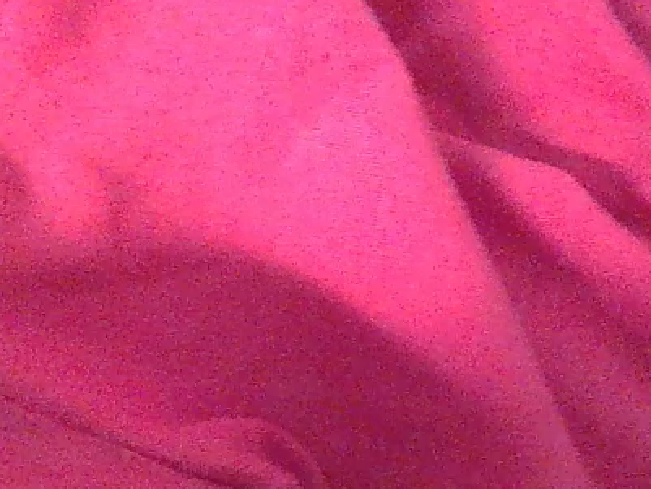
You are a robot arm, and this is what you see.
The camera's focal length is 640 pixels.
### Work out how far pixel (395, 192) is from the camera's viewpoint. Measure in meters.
0.111

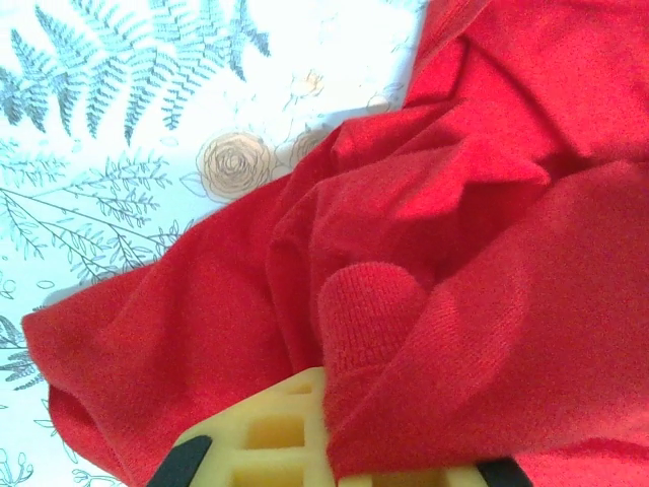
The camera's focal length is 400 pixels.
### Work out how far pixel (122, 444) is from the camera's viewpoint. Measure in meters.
0.141

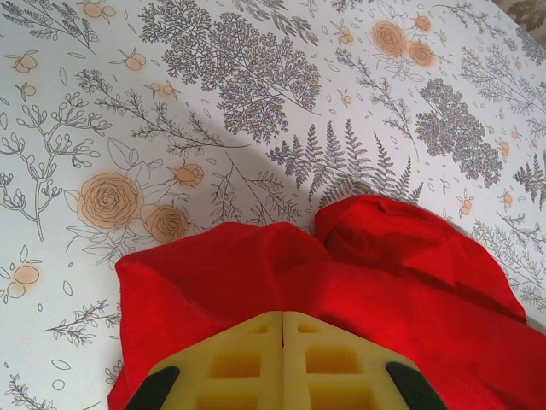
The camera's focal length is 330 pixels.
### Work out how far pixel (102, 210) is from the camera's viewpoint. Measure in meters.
0.223

